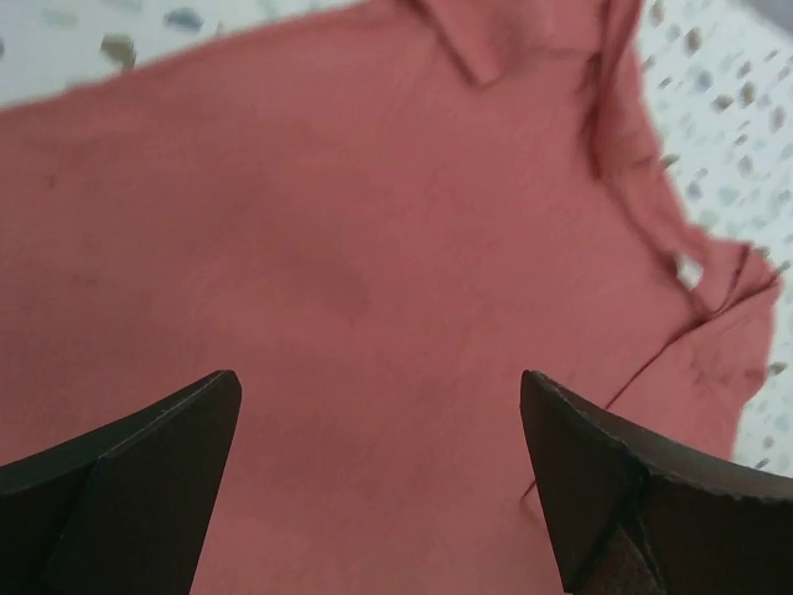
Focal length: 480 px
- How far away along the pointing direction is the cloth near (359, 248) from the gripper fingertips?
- 5.6 inches
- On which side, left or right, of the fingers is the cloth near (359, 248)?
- left
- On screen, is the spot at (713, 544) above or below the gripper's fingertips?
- below
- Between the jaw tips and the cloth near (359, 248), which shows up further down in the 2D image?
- the jaw tips
